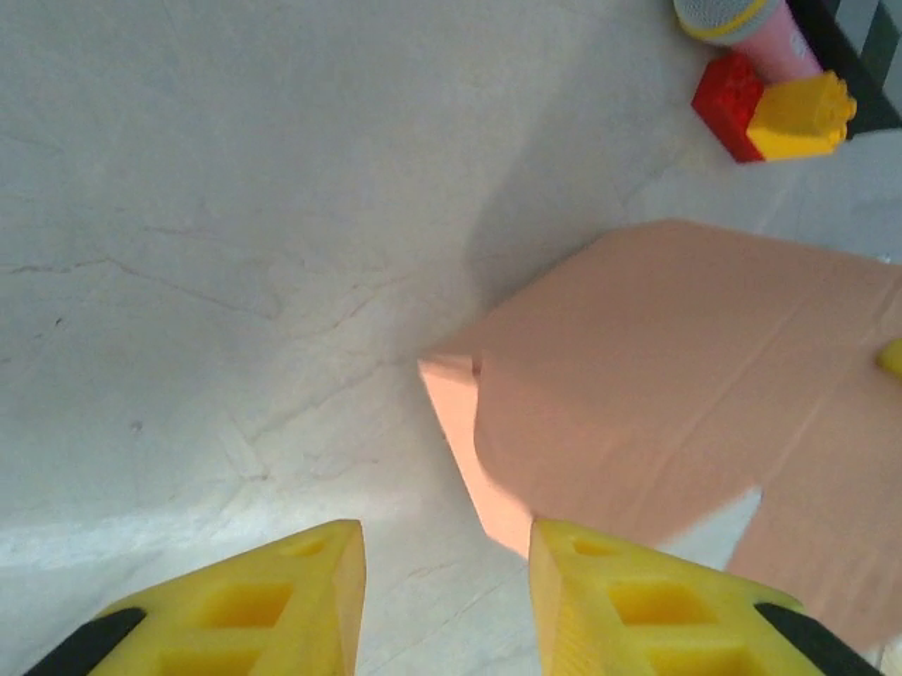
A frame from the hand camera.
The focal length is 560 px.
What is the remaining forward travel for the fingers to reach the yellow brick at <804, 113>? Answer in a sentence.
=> The along-axis distance from the fingertips to the yellow brick at <804, 113> works out to 10.3 in.
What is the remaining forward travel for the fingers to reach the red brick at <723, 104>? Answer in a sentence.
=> The along-axis distance from the fingertips to the red brick at <723, 104> works out to 11.0 in.
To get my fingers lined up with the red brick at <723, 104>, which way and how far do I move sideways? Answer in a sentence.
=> To be in line with the red brick at <723, 104>, the fingertips should slide 6.4 in right.
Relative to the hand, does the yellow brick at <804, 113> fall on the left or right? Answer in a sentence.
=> The side of the gripper that the yellow brick at <804, 113> is on is the right.
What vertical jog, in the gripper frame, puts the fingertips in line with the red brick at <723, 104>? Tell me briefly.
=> It's 2.2 in up in the gripper's frame.
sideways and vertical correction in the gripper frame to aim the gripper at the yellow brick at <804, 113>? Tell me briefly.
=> Shift 8.0 in right and 2.0 in up.
